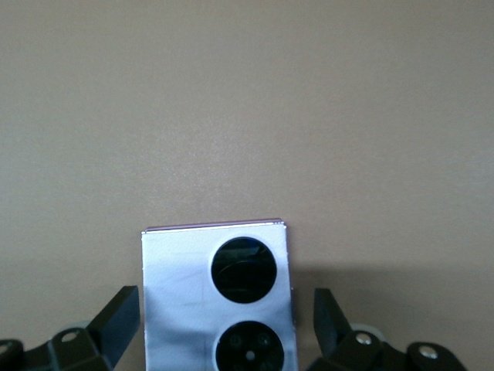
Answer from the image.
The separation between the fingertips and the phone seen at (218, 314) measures 0.02 m.
